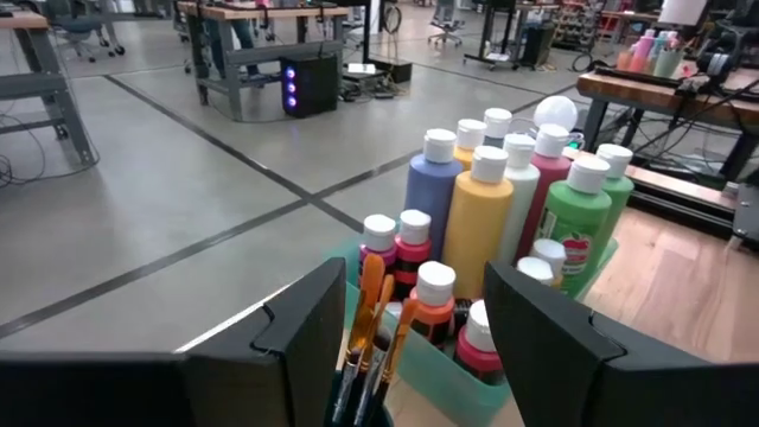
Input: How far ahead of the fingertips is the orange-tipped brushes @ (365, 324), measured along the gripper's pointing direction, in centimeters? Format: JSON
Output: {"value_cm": 6.1}
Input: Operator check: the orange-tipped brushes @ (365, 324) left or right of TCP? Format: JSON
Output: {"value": "left"}
